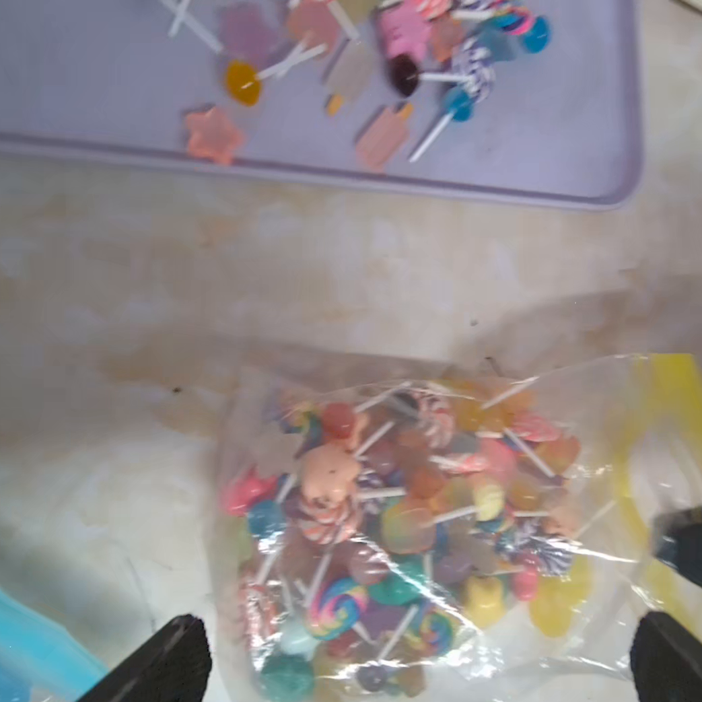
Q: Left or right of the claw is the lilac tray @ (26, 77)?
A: left
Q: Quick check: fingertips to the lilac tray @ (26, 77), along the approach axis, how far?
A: 12.8 centimeters
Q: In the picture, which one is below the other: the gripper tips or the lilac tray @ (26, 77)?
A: the gripper tips
